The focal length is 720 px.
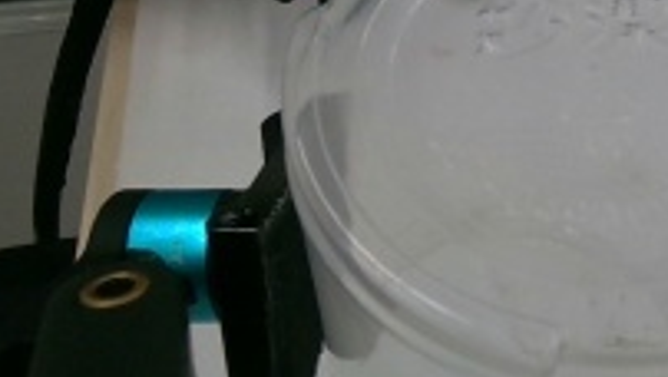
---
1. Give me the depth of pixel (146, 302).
2.8 in
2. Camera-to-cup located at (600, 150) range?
2.9 in
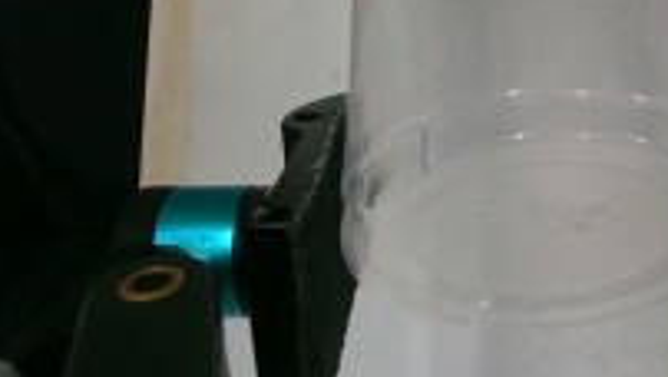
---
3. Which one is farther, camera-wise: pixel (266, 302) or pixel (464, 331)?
Pixel (464, 331)
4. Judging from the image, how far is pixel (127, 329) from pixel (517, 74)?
1.9 in
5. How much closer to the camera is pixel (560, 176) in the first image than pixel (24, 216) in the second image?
11.8 in
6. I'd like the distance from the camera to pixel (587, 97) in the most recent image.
3.1 in
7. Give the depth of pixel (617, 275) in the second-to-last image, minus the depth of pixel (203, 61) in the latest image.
-6.3 in
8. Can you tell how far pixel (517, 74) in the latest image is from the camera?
3.2 in
